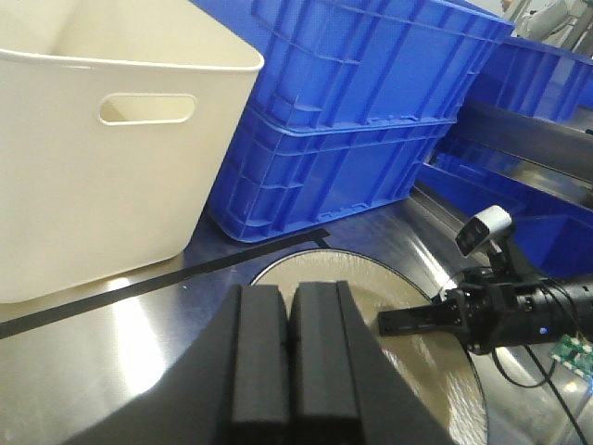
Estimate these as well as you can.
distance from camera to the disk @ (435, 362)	16.3 in
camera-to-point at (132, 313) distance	17.4 in
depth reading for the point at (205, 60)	17.9 in
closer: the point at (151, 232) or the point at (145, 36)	the point at (151, 232)
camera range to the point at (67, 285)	16.1 in
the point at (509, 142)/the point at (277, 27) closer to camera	the point at (277, 27)
